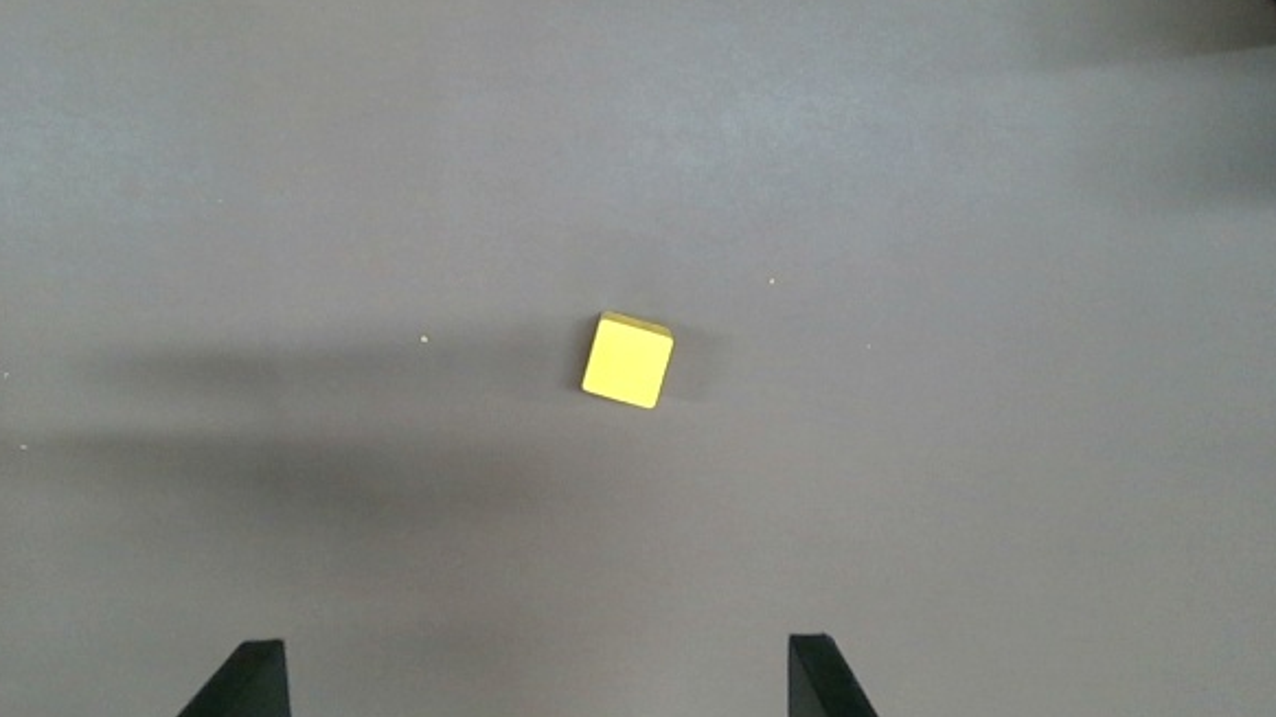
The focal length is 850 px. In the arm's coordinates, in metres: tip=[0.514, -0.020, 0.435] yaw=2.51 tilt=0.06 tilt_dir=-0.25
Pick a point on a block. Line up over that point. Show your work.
Block: at (625, 362)
Spot straight below the gripper: (609, 348)
Error right in the picture ~ 0.011 m
Error up in the picture ~ -0.010 m
Picture right, in the arm's axes = (cos(yaw), sin(yaw)) = (cos(2.51), sin(2.51)) = (-0.807, 0.590)
Picture up, in the arm's axes = (-sin(yaw), cos(yaw)) = (-0.590, -0.807)
Move = error right * picture right + error up * picture up = 0.011 * (-0.807, 0.590) + (-0.010) * (-0.590, -0.807) = (-0.003, 0.015) m
Goal = tip + move = (0.514, -0.020) + (-0.003, 0.015) = (0.511, -0.005) m
Distance to move = sqrt((-0.003)**2 + 0.015**2) = 0.015 m
Lined up already (within 0.02 m)? 0.015 < 0.02, so yes
